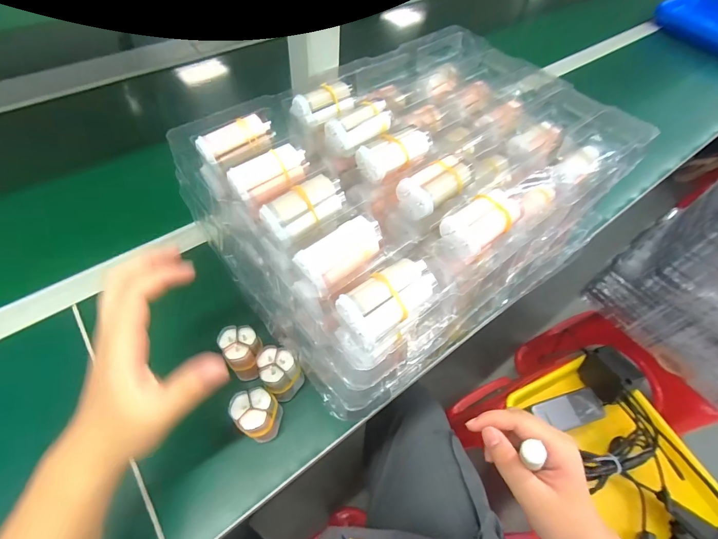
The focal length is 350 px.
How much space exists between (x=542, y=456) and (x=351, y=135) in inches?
12.08

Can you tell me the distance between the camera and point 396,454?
567 millimetres

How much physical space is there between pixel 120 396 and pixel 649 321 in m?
0.86

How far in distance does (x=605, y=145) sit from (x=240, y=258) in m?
0.40

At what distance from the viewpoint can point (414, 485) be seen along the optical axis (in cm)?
53.3

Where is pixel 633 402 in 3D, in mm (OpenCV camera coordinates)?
(462, 224, 595)

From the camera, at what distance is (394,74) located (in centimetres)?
43.3

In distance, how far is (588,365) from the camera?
2.149 feet

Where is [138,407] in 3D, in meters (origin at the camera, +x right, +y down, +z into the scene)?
(-0.141, 0.088, 0.226)

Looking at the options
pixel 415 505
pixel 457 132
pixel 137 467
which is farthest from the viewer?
pixel 415 505

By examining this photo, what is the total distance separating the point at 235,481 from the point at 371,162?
0.32m

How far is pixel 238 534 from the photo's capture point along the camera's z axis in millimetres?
462

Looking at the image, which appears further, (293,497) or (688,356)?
(293,497)

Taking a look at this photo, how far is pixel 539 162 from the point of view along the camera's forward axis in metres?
0.36

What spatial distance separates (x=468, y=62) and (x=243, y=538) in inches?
27.31

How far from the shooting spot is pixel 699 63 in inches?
35.69

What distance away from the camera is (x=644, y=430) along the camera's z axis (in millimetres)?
589

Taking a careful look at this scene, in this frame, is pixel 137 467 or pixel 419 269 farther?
pixel 137 467

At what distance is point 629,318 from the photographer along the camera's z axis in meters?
0.72

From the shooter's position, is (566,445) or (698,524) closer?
(566,445)

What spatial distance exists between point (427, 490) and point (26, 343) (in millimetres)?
552

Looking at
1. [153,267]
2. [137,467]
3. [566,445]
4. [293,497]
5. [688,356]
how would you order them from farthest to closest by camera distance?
1. [293,497]
2. [688,356]
3. [137,467]
4. [566,445]
5. [153,267]

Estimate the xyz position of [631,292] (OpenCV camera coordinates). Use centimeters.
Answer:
(53.1, 4.5, 68.7)
